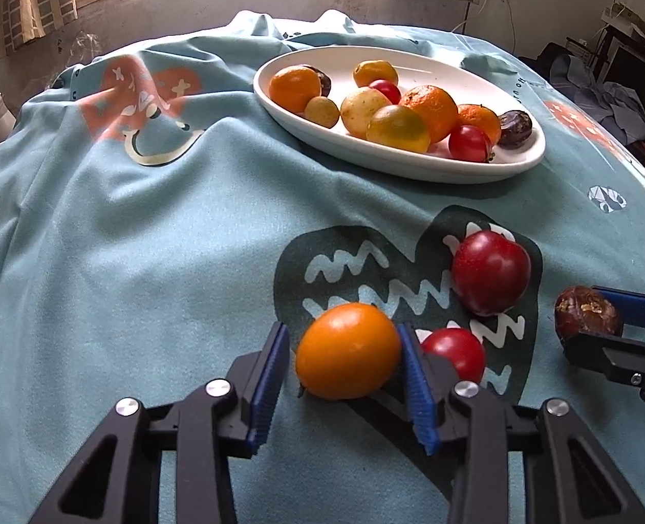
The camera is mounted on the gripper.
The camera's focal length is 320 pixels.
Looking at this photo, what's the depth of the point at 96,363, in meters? 0.109 meters.
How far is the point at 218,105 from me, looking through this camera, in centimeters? 22.4 centimeters.
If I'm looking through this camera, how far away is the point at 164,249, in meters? 0.148 meters.
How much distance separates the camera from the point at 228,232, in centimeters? 15.8 centimeters.
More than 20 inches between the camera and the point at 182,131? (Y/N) N.
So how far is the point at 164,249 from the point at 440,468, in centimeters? 16.1 centimeters.
